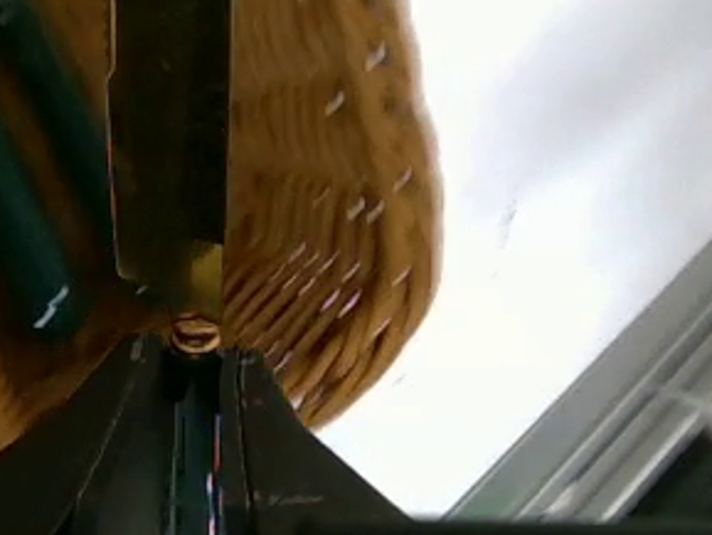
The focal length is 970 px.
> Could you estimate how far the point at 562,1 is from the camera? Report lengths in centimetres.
Depth: 31.7 centimetres.
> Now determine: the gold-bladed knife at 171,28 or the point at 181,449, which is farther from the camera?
The point at 181,449 is further.
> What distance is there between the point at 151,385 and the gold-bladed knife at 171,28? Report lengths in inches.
Somewhere around 1.9 inches.
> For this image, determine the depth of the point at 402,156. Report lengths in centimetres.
The camera is 20.5 centimetres from the point at 402,156.
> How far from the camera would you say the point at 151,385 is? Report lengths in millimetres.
Maybe 131 millimetres.
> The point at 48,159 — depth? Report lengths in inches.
About 8.0 inches from the camera.
